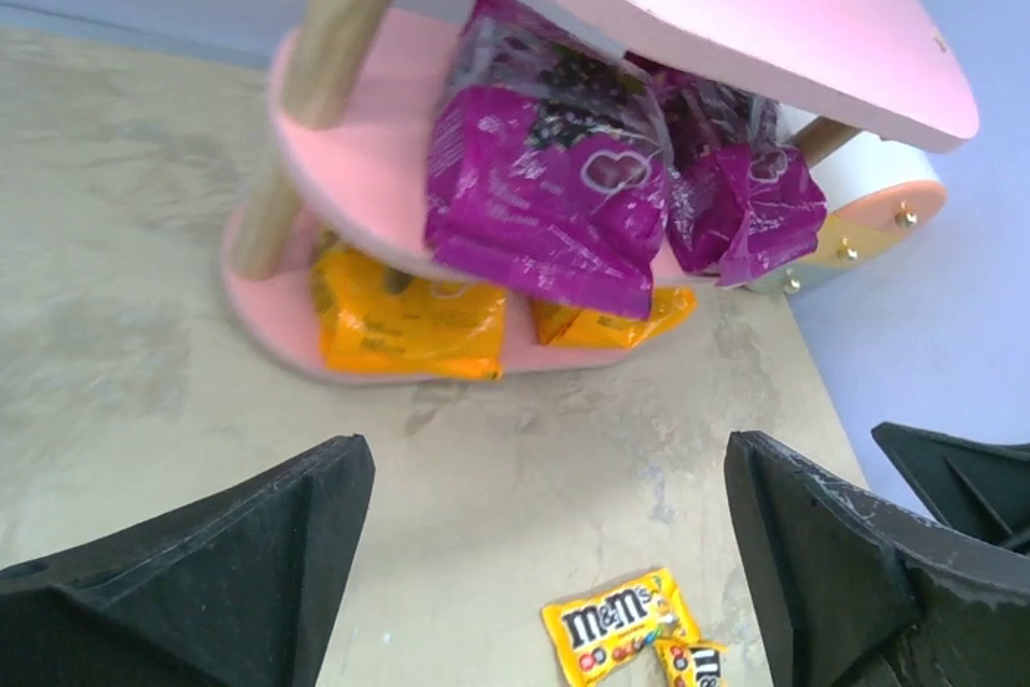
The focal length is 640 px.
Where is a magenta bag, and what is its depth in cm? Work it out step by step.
Location: (548, 142)
Edge pixels: (435, 128), (668, 175)
Span in pixels = √((668 - 435)² + (175 - 128)²) = 238 px
True span ≈ 12.5 cm
Distance from the camera = focal length · true span / span in pixels = 640 · 12.5 / 238 = 33.6 cm
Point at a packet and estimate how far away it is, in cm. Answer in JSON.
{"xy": [606, 627], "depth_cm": 48.5}
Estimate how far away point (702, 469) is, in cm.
64.3
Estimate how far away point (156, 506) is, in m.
0.37
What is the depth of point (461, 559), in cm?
46.4
